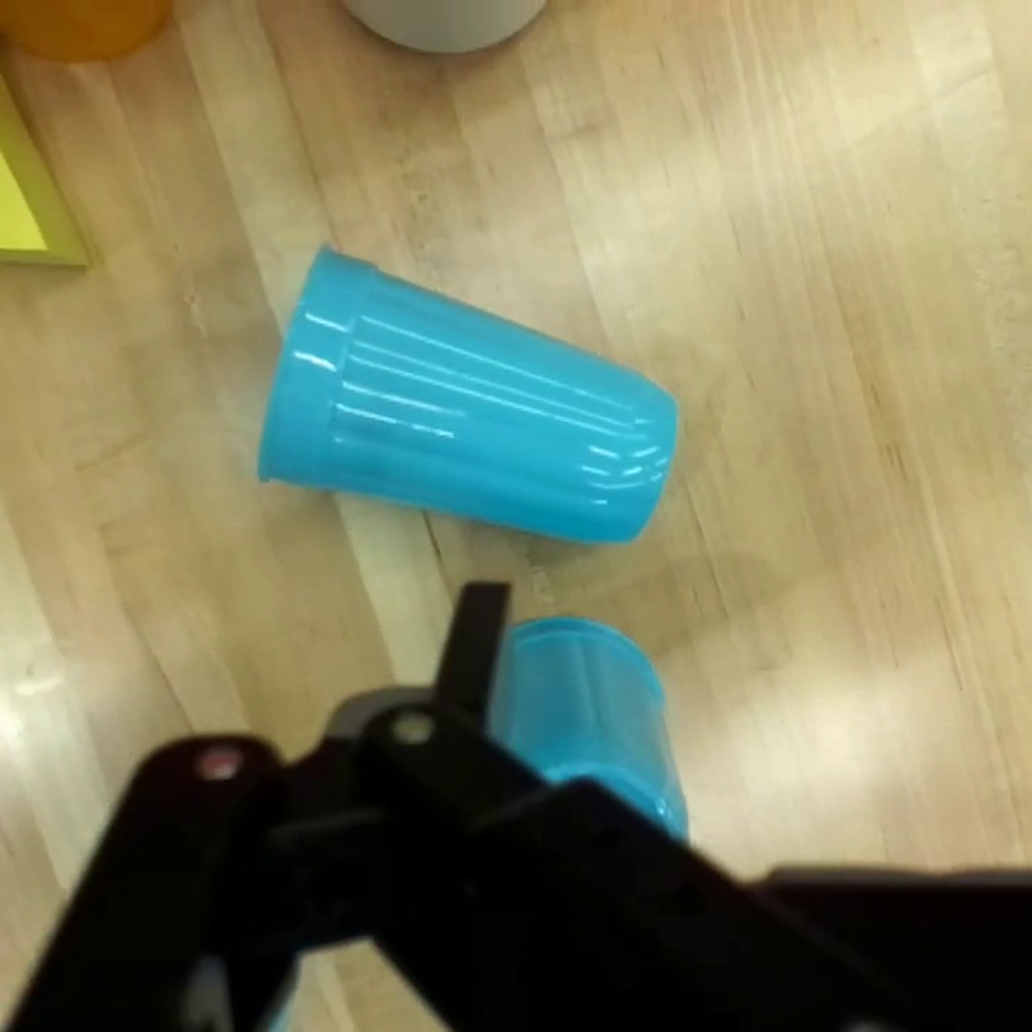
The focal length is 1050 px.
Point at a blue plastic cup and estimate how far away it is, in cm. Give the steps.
Location: (445, 413)
Edge pixels: (279, 359), (671, 457)
Size in the image = √((671 − 279)² + (457 − 359)²) = 404 px
Actual size ≈ 11.9 cm
Depth = focal length × actual size ÷ size in the image = 1050 × 11.9 ÷ 404 = 30.9 cm
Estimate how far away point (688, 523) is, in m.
0.384
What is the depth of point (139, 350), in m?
0.362
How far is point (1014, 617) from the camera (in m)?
0.397
